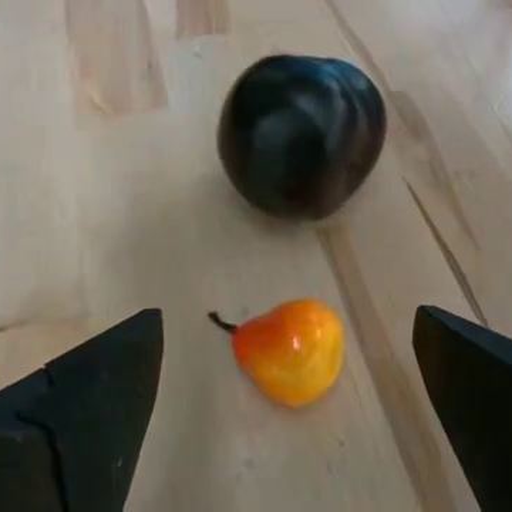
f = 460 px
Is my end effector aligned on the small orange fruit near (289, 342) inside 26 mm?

yep

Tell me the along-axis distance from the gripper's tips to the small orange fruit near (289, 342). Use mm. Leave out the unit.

19

